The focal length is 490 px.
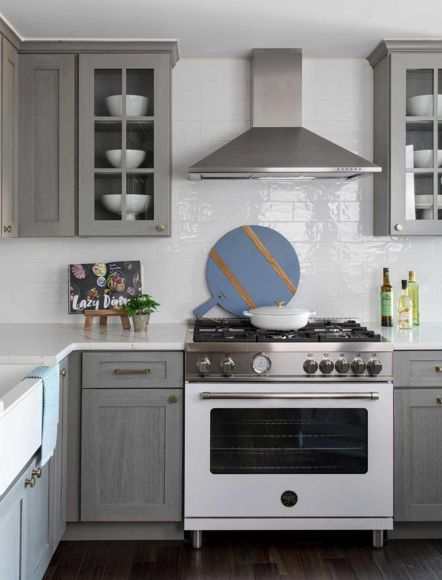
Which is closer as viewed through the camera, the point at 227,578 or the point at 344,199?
the point at 227,578

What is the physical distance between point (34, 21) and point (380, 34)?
1716 mm

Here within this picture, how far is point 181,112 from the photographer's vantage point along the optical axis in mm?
2840

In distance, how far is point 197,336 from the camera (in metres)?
2.30

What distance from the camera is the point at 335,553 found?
2262mm

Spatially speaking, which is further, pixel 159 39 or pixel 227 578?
pixel 159 39

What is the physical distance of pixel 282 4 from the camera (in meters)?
2.23

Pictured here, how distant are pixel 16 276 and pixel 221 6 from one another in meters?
1.80

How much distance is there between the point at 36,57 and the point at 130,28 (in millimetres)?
511

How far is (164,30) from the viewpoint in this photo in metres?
2.46

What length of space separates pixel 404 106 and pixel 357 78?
1.33 feet

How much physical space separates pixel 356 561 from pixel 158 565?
874mm

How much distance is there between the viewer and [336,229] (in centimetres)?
290

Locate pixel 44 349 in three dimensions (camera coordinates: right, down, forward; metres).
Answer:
(-0.75, 0.25, 2.08)

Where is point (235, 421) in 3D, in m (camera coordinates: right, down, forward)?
(0.07, 0.60, 2.25)

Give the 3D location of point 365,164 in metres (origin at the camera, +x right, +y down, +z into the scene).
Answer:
(0.70, -0.60, 2.38)

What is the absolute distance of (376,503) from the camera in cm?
226

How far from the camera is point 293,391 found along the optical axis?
2.24 meters

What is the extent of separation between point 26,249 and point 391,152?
2096 millimetres

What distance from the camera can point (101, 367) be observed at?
226 centimetres

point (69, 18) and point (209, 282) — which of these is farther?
point (209, 282)
